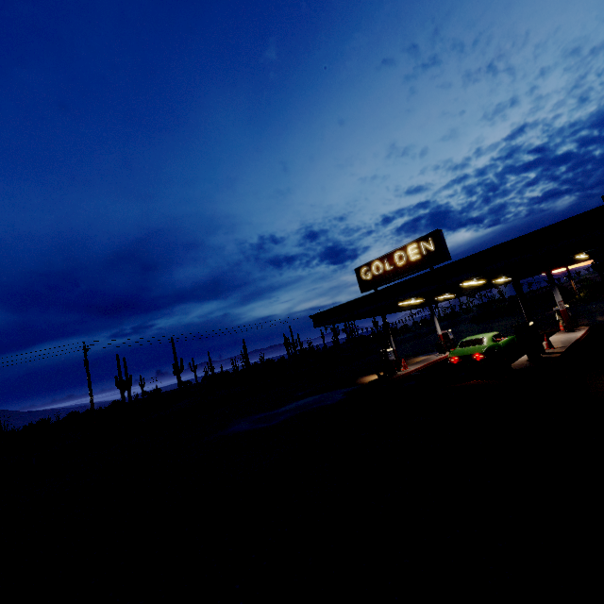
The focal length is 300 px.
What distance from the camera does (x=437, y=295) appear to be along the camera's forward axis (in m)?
20.3

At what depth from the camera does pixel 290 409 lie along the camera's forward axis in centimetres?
1608

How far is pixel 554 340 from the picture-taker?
1612cm

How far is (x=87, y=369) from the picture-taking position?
96.0 ft

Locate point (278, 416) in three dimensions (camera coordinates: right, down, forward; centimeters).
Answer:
(-114, 566, 1491)

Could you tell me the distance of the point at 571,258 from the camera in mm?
17484

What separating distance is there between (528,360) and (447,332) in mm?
10581

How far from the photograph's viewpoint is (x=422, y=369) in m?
18.6

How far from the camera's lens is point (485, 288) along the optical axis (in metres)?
23.2

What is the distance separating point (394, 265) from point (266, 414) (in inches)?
416

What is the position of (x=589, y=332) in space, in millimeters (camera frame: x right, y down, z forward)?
(16177, 1727, 17000)

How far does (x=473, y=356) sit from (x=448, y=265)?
15.2 feet

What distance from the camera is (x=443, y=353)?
2191 centimetres

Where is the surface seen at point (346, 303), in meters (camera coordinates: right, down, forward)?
(2.42, 0.08, 16.30)

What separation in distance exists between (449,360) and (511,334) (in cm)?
1466

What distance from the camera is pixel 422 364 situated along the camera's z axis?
62.8ft
